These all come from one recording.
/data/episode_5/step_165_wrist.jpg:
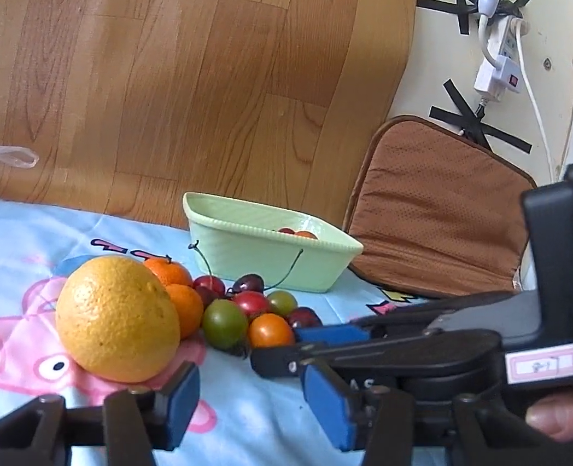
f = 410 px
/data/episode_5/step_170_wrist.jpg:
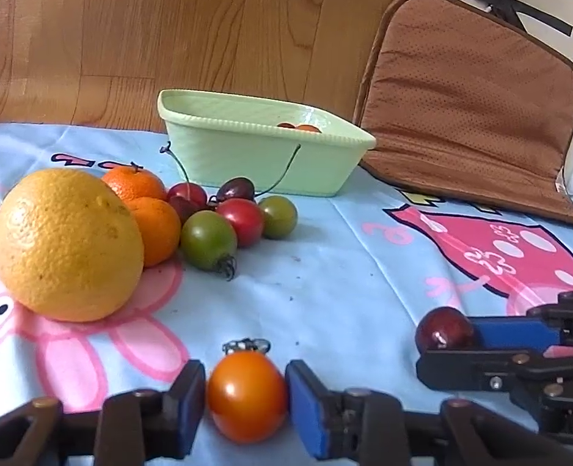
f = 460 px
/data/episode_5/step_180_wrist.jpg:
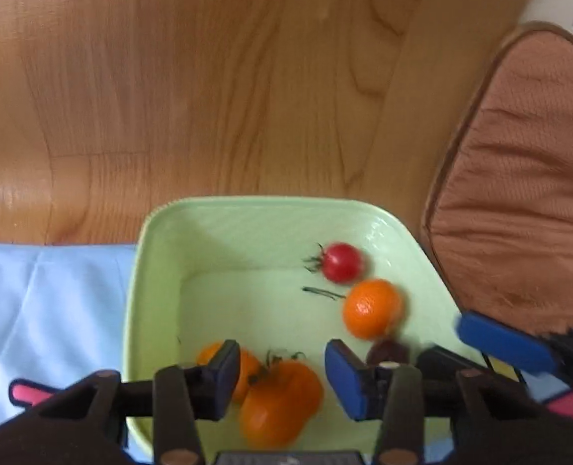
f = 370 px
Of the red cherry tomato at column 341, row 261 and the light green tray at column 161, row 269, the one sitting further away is the red cherry tomato.
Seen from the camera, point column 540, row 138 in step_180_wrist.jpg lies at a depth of 277 mm.
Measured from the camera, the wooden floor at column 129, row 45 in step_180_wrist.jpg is 207 mm away.
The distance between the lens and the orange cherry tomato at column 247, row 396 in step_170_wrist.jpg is 129 mm.
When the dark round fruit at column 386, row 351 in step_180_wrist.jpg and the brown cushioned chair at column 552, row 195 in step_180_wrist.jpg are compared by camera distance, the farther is the brown cushioned chair.
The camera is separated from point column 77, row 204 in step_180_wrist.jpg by 274 mm.
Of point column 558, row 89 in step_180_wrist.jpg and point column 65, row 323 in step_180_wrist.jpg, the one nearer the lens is point column 65, row 323 in step_180_wrist.jpg.
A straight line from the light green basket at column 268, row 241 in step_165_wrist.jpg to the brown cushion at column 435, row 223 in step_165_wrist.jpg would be 369 mm long.
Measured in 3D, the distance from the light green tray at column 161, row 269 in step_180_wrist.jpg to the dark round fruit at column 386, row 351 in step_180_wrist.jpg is 141 mm.
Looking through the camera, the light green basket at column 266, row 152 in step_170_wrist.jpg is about 331 mm away.
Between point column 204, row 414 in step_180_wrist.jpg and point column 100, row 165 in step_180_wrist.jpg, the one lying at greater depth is point column 100, row 165 in step_180_wrist.jpg.
